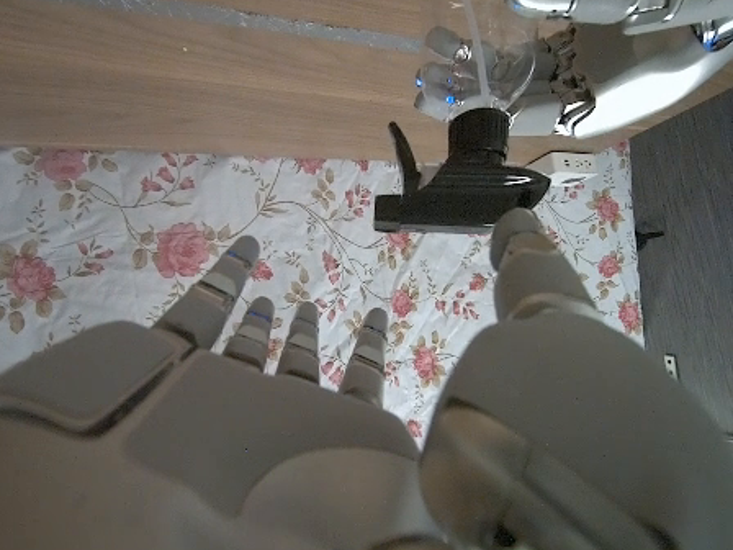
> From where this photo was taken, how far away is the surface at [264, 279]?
The depth is 0.592 metres.
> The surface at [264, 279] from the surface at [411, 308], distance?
Around 0.284 metres.
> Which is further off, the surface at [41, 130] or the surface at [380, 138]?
the surface at [380, 138]
